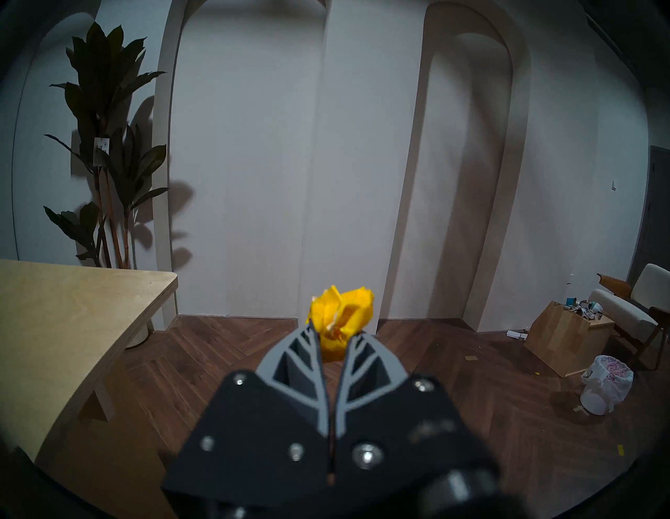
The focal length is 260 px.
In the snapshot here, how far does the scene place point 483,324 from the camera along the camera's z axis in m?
1.766

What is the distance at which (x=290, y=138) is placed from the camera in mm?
1371

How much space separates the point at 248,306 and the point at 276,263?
1.143 ft

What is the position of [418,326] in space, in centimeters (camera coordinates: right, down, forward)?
(61.5, 47.2, 177.7)

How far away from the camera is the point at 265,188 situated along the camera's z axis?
4.707 feet

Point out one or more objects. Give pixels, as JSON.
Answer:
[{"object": "yellow crumpled scrap", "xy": [342, 318]}]

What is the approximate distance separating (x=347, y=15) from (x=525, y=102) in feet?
3.975

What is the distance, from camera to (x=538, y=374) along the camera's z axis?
1.314 metres

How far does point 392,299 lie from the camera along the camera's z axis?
5.907 ft

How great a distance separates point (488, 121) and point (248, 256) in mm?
1792

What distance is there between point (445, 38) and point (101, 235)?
2193mm

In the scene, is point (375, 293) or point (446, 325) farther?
point (446, 325)

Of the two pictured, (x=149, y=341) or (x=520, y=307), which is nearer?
(x=149, y=341)

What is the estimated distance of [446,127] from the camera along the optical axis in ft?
4.923

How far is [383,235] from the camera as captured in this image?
143.1 centimetres

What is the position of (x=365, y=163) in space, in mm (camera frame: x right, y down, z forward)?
(178, -497, 1297)

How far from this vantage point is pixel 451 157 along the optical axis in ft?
5.125

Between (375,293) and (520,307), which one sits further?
(520,307)
